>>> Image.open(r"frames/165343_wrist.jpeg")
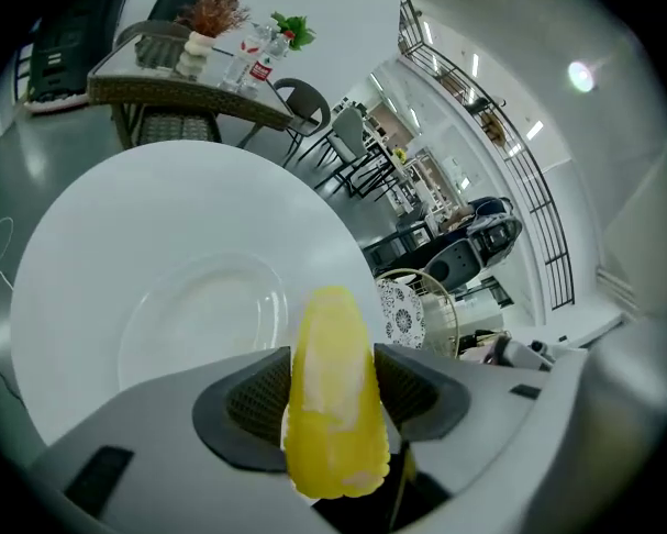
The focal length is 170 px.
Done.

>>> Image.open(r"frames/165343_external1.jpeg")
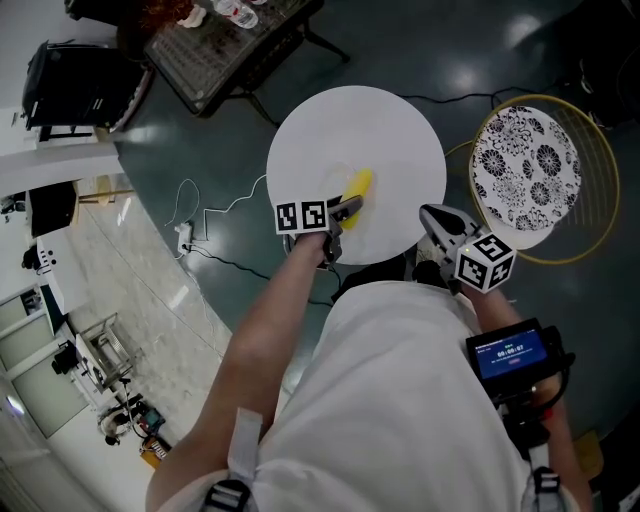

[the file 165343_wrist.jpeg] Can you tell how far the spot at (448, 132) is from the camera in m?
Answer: 2.75 meters.
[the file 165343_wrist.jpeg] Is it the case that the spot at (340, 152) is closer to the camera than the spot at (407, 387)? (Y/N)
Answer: N.
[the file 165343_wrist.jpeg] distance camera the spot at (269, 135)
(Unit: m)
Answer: 1.43 meters.
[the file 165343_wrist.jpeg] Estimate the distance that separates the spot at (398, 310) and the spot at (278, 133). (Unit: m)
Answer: 2.15 meters.
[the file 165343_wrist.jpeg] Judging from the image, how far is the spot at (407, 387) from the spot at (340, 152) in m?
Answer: 1.81 meters.
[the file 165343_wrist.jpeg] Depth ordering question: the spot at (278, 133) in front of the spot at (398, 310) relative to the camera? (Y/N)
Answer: N.
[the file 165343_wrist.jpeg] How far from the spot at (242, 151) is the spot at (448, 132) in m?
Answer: 4.77 meters.
